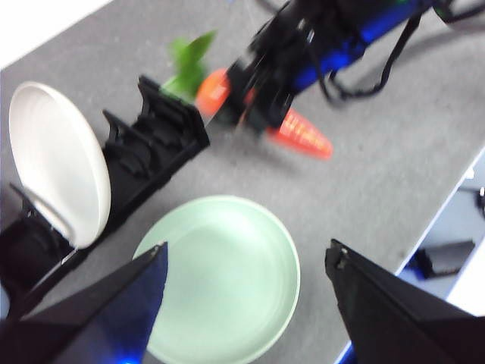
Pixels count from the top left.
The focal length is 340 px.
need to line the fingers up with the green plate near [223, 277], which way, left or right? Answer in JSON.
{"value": "left"}
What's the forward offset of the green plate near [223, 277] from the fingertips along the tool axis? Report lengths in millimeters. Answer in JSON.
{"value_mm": 232}
